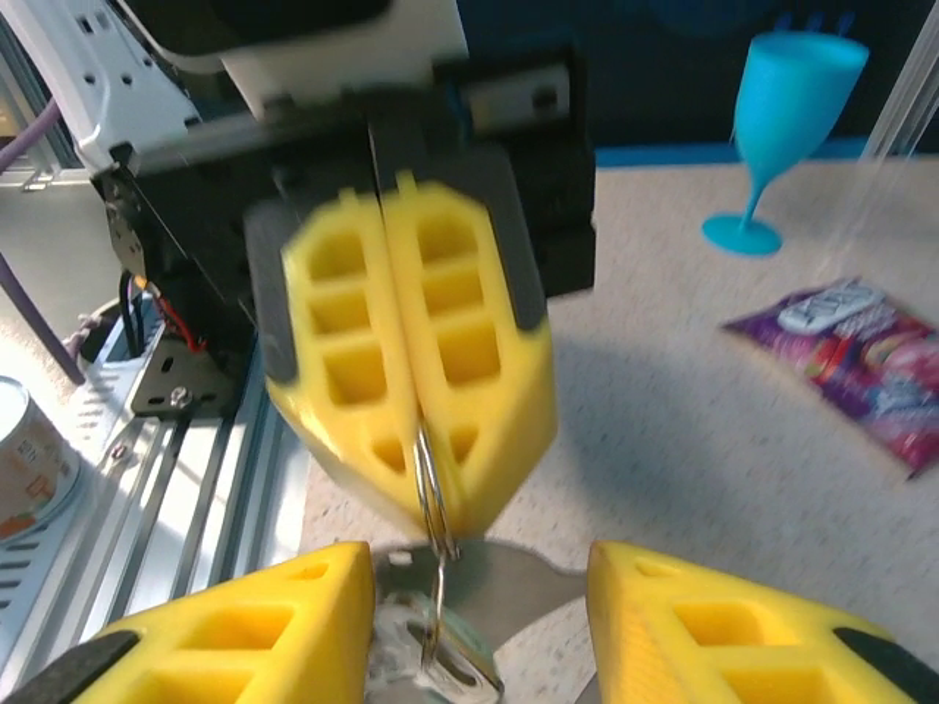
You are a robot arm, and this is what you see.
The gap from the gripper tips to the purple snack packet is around 41.1 cm.
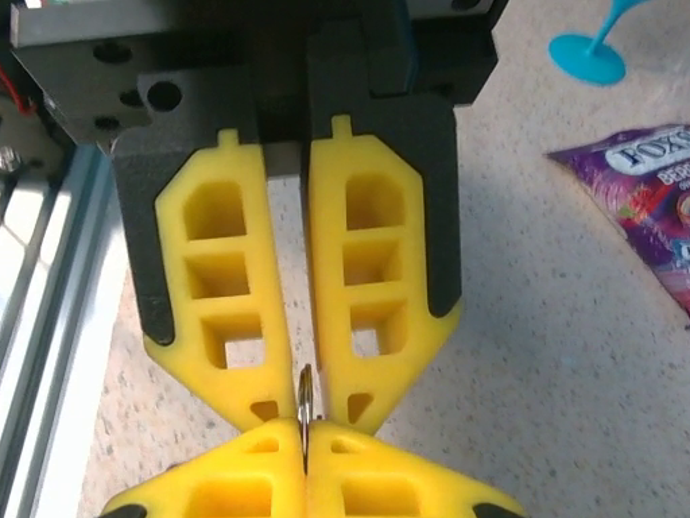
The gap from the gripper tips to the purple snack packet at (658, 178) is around 39.8 cm.
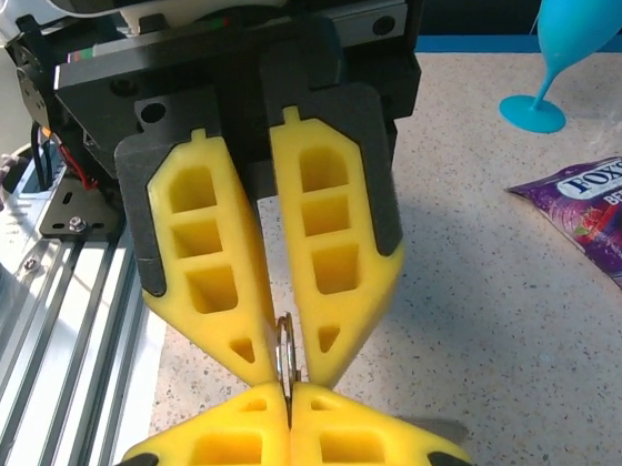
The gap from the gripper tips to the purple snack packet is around 40.0 cm.
